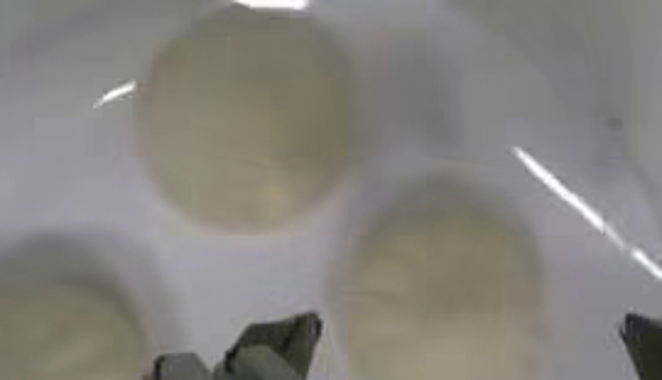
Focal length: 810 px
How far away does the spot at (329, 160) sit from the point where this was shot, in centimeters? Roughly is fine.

Looks like 32 cm.

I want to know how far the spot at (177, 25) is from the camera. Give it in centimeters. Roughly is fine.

The spot at (177, 25) sits about 31 cm away.

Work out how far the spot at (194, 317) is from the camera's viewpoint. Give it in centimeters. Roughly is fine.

It's roughly 30 cm from the lens.

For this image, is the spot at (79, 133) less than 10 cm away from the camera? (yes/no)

No.

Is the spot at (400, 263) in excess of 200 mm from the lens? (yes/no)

Yes.

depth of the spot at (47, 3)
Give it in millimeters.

Close to 318 mm.

